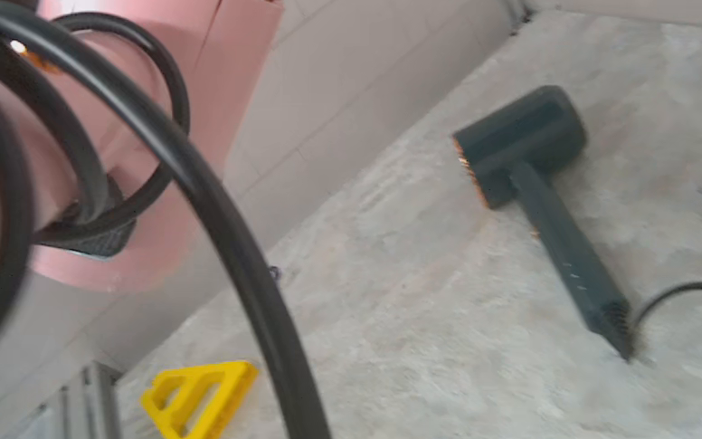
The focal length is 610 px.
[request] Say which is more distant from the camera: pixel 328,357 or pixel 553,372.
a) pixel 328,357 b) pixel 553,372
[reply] a
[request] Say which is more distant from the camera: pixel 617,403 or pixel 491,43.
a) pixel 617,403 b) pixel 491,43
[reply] b
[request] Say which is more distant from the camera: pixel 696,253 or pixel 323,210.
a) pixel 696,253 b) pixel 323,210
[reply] b
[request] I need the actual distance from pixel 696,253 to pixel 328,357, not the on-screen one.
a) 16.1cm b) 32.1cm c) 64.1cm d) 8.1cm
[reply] b
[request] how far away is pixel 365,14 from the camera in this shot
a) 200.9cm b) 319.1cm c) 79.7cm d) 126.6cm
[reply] c
